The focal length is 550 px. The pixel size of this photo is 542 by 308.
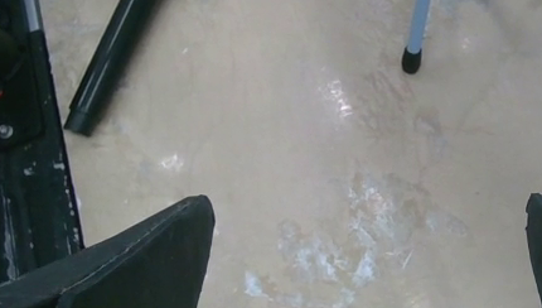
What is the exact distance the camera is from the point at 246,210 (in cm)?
52.8

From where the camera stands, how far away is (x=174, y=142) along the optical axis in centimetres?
57.0

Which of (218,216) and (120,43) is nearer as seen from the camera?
(218,216)

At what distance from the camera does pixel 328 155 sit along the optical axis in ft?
1.725

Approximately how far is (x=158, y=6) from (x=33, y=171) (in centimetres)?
21.3

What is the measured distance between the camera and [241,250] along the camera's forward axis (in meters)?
0.516

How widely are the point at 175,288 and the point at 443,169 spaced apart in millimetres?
409

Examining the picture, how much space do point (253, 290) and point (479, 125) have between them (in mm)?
258

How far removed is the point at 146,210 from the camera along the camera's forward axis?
552 millimetres

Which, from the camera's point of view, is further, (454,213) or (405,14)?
(405,14)

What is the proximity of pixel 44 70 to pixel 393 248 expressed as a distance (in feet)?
1.370

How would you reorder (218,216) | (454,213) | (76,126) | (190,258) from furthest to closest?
(76,126) > (218,216) > (454,213) > (190,258)

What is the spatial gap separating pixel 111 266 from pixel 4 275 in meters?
0.512

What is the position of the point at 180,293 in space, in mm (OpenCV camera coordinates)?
(-20, 31, 130)

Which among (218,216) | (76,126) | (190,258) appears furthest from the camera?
(76,126)

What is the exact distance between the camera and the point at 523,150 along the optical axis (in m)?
0.480

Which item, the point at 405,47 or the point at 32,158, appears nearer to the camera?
the point at 405,47

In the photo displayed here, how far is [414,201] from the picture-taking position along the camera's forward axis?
19.32 inches

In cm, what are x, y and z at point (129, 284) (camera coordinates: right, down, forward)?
(-2.5, 2.3, 10.5)

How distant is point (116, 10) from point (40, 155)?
0.541 feet

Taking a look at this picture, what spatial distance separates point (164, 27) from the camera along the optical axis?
620 millimetres

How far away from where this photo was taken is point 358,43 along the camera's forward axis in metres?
0.558

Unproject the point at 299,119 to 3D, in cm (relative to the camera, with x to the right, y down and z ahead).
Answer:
(2.9, -3.4, 54.6)
